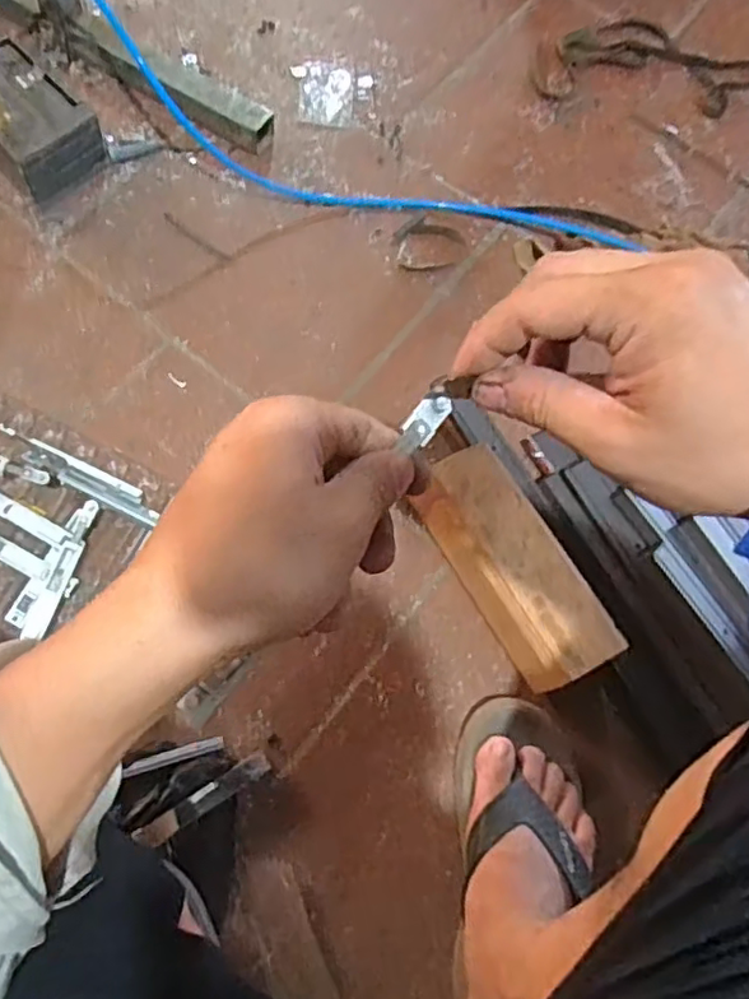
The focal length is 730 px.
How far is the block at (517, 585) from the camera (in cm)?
73.5
